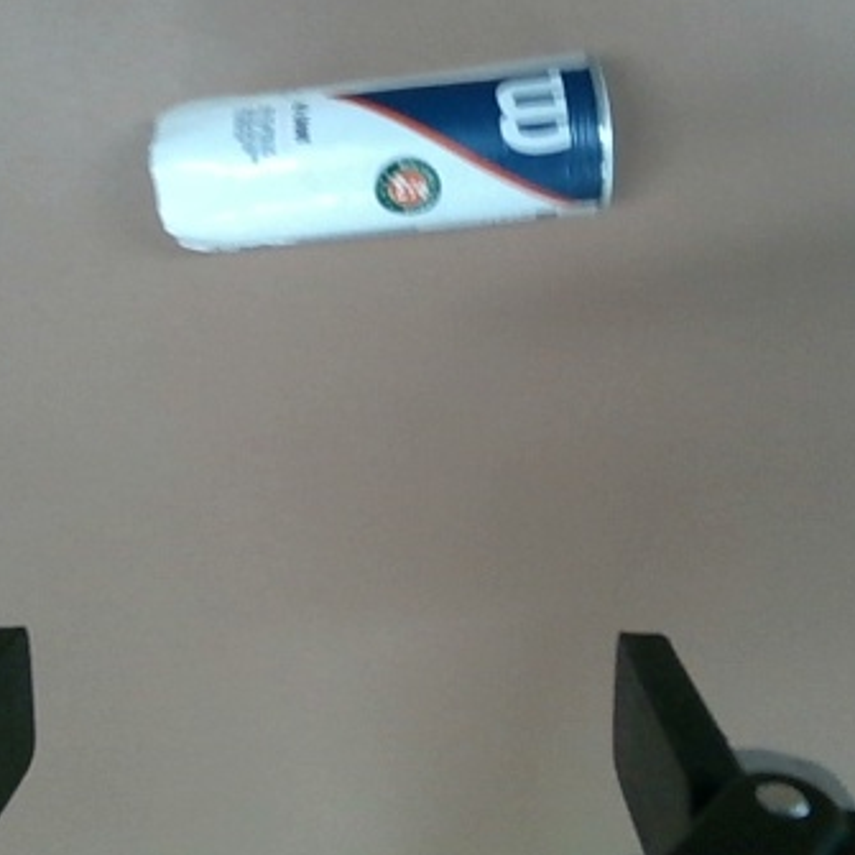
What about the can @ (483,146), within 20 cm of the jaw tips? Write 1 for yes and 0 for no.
0

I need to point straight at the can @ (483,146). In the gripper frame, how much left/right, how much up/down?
right 5.3 cm, up 11.1 cm

